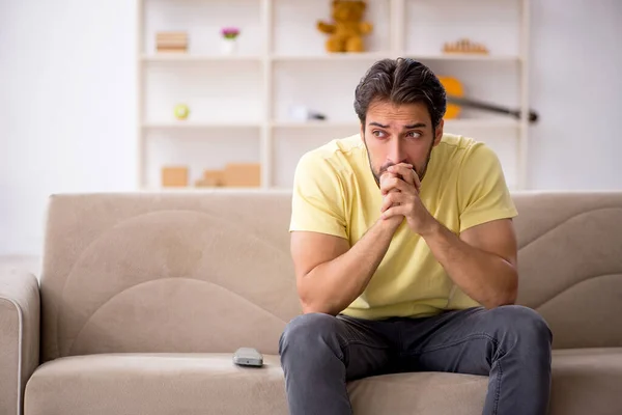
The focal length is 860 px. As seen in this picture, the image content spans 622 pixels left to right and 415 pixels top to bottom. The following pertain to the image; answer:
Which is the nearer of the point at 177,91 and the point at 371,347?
the point at 371,347

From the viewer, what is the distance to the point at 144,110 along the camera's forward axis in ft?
18.1

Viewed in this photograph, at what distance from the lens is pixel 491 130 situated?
5.65 m

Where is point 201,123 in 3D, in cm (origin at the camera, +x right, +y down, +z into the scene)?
(-68, -52, 533)

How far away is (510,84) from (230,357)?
13.0 ft

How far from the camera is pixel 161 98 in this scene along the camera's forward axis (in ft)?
18.4

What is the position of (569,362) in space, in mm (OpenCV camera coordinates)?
(633, 379, 2105)

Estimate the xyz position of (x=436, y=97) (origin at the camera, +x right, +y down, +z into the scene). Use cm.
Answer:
(31, -27, 210)

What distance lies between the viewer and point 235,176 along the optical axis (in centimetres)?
543

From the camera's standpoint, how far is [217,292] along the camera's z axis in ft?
8.00

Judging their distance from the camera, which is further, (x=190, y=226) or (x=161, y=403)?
(x=190, y=226)

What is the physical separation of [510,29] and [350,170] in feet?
12.8

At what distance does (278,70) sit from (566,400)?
3936 millimetres

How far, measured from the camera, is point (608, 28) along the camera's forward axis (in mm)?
5770

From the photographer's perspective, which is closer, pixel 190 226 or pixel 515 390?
pixel 515 390

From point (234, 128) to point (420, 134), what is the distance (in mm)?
3585

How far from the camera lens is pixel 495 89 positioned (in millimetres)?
5695

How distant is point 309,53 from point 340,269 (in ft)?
12.5

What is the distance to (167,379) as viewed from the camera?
203 centimetres

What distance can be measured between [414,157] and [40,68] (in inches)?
165

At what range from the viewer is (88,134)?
5625mm

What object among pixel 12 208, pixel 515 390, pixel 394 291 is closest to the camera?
pixel 515 390

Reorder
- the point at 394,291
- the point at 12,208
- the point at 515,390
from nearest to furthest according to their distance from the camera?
1. the point at 515,390
2. the point at 394,291
3. the point at 12,208
